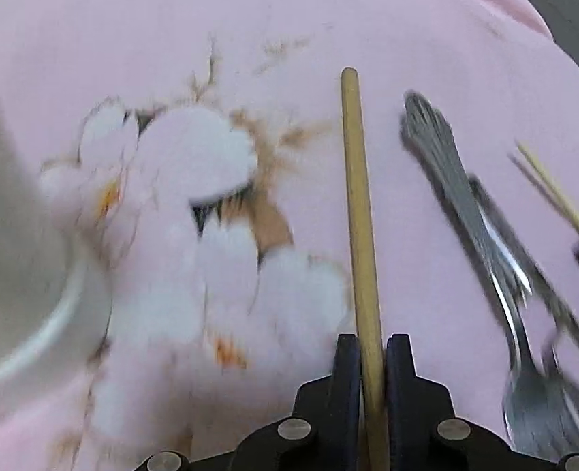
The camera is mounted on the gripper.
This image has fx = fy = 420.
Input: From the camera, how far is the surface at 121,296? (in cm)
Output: 12.5 cm
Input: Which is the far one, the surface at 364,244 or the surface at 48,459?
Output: the surface at 364,244
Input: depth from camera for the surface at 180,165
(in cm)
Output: 15.1 cm
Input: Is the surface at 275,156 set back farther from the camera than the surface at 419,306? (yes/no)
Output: yes
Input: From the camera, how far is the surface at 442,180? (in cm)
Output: 15.0 cm
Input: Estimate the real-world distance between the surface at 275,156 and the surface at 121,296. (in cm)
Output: 7.6 cm
